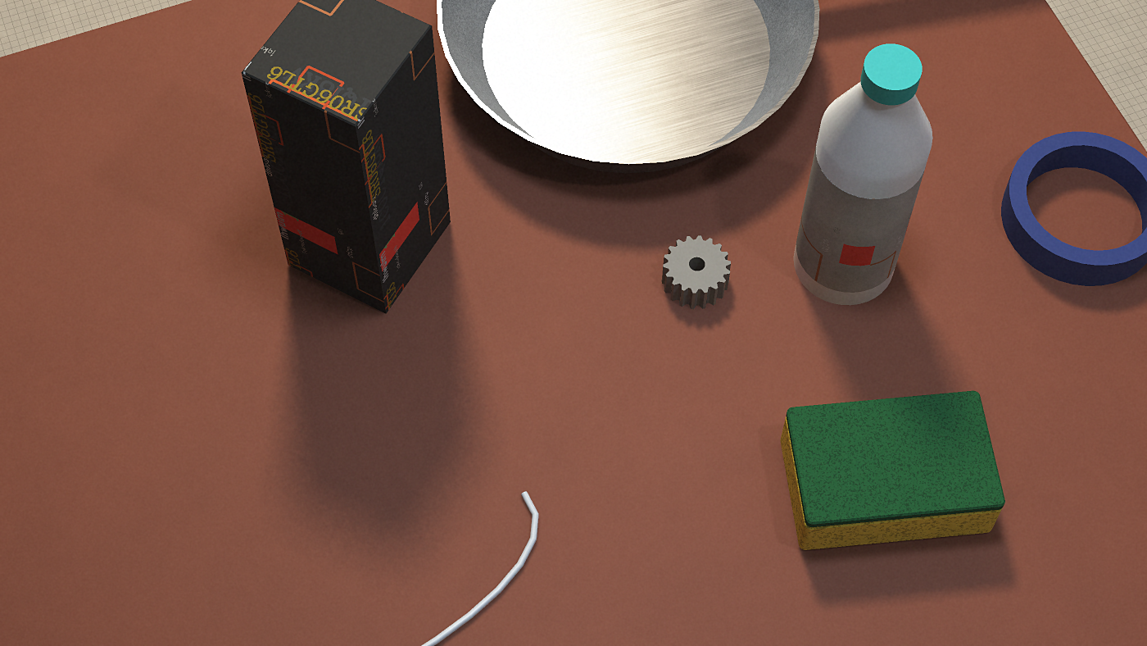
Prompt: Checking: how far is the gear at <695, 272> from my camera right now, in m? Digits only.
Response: 1.102

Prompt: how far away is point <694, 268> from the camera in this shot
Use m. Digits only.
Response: 1.118

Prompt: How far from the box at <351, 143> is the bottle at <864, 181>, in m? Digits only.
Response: 0.274

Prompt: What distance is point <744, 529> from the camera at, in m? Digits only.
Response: 1.041

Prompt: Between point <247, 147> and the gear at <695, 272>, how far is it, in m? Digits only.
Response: 0.295

